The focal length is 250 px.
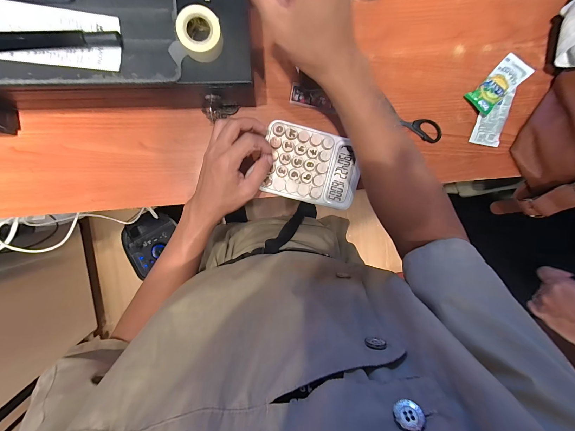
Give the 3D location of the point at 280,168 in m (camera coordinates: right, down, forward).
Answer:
(-0.010, -0.071, 0.376)

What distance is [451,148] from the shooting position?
1.393 feet

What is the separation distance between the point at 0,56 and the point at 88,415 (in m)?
0.363

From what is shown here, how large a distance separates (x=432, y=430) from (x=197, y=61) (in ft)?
1.277

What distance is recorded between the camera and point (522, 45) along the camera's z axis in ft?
1.391

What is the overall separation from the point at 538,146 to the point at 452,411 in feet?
1.579

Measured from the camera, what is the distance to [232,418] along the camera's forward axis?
17.0cm

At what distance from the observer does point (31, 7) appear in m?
0.263

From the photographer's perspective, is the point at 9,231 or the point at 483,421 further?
the point at 9,231

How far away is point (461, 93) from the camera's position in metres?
0.422

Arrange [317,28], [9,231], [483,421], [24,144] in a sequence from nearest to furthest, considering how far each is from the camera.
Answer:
[483,421] → [317,28] → [24,144] → [9,231]

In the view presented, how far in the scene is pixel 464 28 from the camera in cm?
41.1

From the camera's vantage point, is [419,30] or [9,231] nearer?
[419,30]

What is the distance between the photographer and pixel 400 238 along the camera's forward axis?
31.1 centimetres

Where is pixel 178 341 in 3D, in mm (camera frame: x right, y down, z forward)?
(-102, 118, 233)

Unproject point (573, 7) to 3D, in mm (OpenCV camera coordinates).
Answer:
(421, -306, 367)

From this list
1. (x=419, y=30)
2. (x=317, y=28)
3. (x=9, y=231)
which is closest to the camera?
(x=317, y=28)

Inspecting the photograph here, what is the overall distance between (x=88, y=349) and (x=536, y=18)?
2.654 ft

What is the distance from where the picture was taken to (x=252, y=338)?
0.220 metres

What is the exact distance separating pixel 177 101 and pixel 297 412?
39.7 centimetres

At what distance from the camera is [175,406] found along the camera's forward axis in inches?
7.08

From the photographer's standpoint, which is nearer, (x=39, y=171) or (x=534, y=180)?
(x=39, y=171)

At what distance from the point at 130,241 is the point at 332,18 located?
85.2cm
